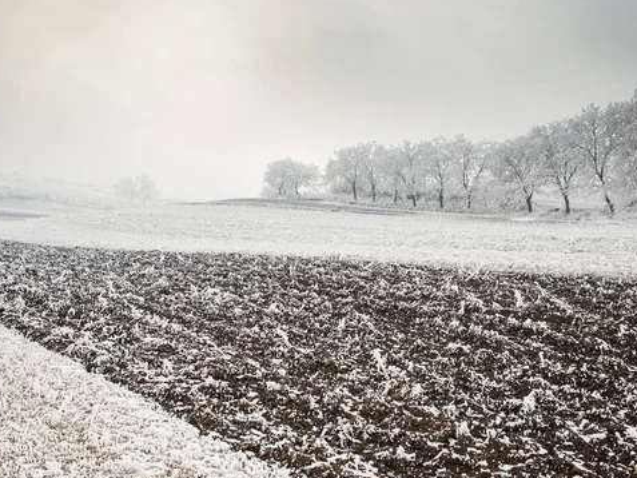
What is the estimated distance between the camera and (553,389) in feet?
29.1

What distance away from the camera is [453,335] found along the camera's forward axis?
38.7ft

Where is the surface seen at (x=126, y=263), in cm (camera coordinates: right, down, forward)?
(-1079, 140, 2217)

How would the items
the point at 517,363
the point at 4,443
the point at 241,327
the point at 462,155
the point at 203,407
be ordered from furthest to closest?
the point at 462,155 → the point at 241,327 → the point at 517,363 → the point at 203,407 → the point at 4,443

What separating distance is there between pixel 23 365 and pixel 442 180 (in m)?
72.7

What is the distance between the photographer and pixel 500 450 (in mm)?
6974

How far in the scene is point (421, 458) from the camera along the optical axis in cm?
682

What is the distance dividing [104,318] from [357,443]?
10031 millimetres

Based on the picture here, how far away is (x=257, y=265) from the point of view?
20.8 meters

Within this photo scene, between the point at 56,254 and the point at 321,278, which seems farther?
the point at 56,254

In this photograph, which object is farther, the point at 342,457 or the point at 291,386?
the point at 291,386

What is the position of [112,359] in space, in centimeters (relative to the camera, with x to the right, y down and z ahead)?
(-541, 319, 1039)

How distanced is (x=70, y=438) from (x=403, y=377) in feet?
22.9

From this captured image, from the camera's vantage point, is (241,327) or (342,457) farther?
(241,327)

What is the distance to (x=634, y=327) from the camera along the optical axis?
1150 centimetres

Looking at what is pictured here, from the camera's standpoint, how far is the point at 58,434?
7.06 m

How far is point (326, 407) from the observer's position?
27.4 feet

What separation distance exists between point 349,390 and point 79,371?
653 centimetres

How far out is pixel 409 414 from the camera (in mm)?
8129

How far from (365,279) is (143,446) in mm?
11736

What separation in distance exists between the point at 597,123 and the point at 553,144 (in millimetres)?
6409

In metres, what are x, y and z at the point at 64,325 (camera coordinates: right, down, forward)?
(-8.22, 2.80, 12.79)

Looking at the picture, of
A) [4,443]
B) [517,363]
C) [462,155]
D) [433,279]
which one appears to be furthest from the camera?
[462,155]
